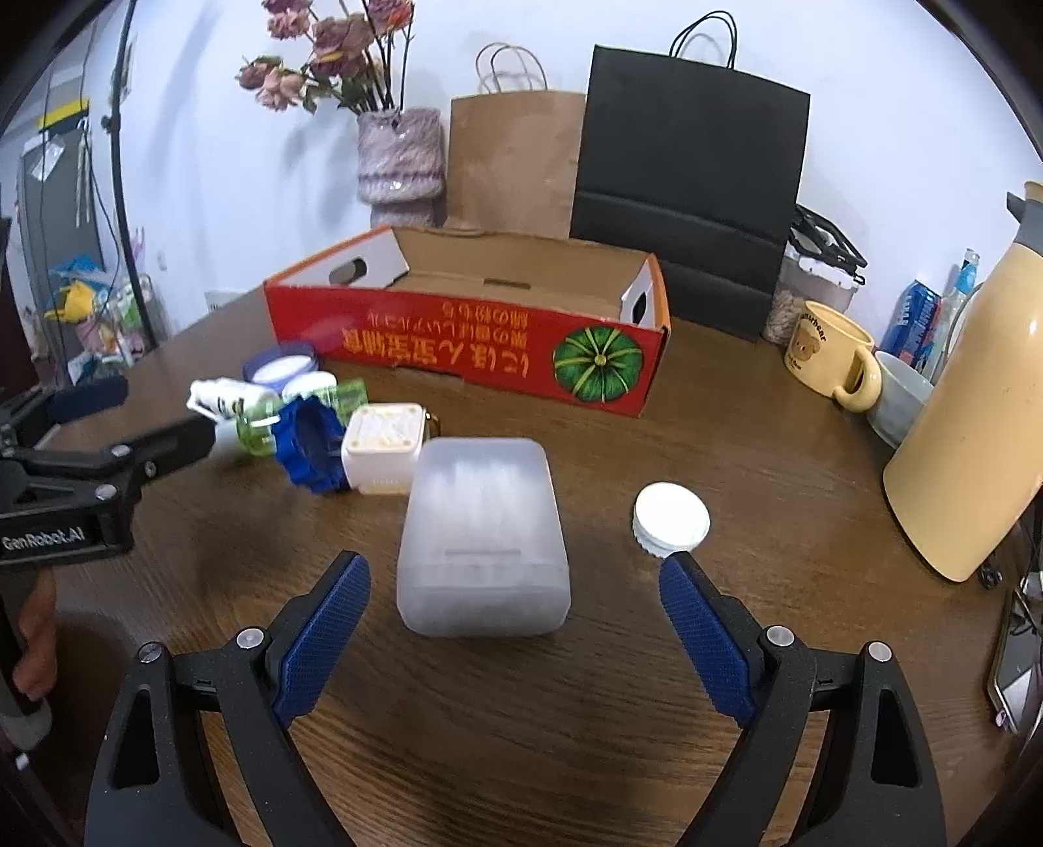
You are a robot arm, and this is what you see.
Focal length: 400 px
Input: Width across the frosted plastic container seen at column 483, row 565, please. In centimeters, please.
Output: About 6.2 centimeters.
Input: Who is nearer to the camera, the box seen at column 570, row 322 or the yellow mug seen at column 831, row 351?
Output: Pretty sure it's the box.
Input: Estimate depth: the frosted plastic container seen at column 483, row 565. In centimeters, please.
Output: It's 13.6 centimeters away.
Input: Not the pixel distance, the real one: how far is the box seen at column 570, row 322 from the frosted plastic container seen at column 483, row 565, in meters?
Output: Roughly 0.161 meters in a straight line.
